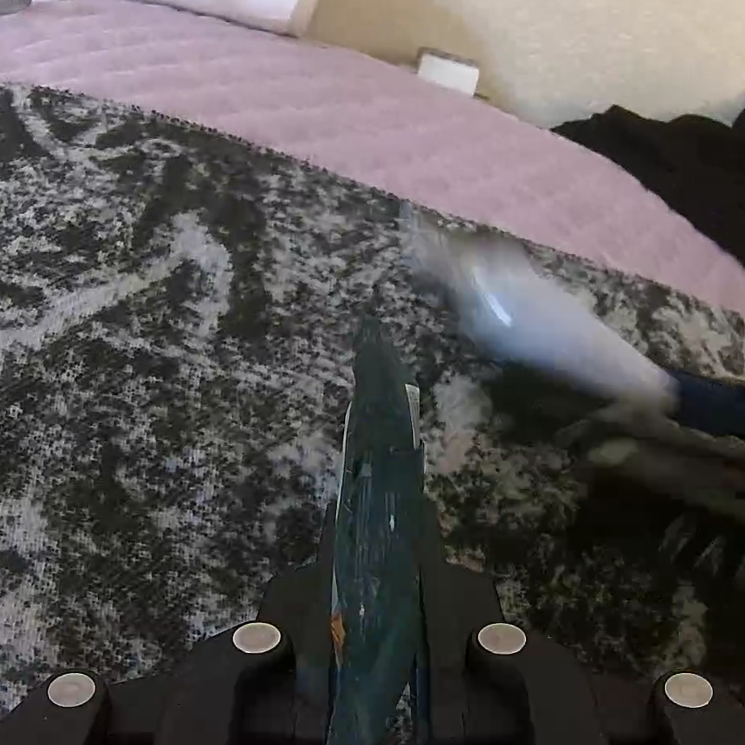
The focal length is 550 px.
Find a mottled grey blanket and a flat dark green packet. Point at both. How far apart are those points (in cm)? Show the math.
Mottled grey blanket: at (23, 380), depth ≈ 10.2 cm
Flat dark green packet: at (377, 508), depth ≈ 8.8 cm
Gap across the image ≈ 8.0 cm
Depth gap = 10.2 - 8.8 = 1.4 cm
Straight-line distance = √(gap across the image² + depth gap²) = √(8.0² + 1.4²) = 8.1 cm
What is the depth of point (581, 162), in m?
0.355
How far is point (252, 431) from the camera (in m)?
0.120
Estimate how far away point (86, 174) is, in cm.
15.0
